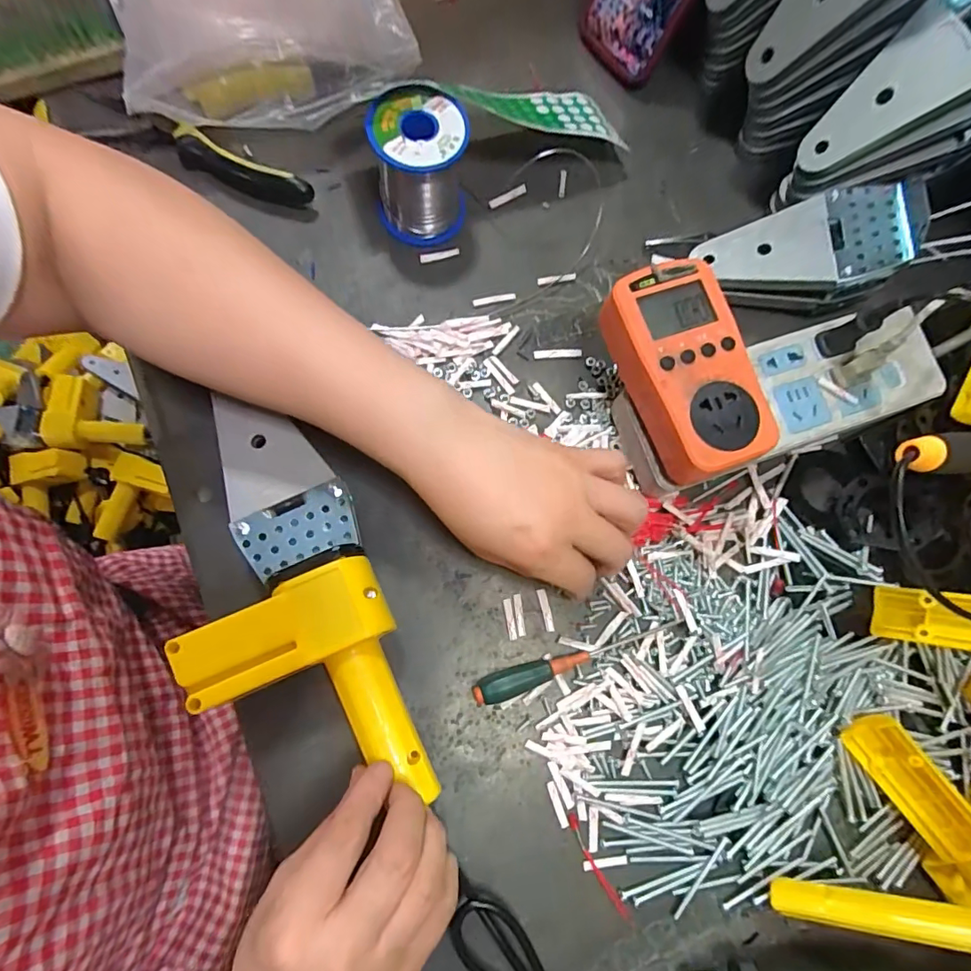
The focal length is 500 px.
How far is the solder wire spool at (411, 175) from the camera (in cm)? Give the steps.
Edge pixels: (408, 84), (440, 243)
Real size: about 11.4 cm
Size in the image = sqrt((440 - 408)^2 + (243 - 84)^2) = 162 px
Distance from the camera = focal length * real size / size in the image = 500 * 11.4 / 162 = 35.2 cm
